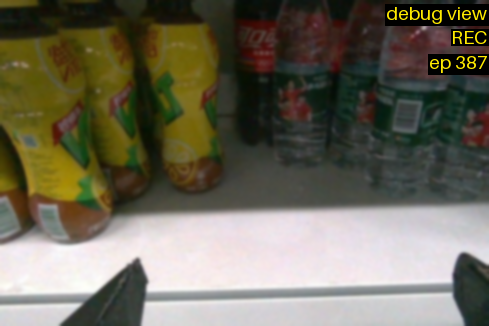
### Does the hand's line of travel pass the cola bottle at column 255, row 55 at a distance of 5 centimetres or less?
Yes.

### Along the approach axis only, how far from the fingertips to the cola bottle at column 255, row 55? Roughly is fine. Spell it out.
Forty centimetres.

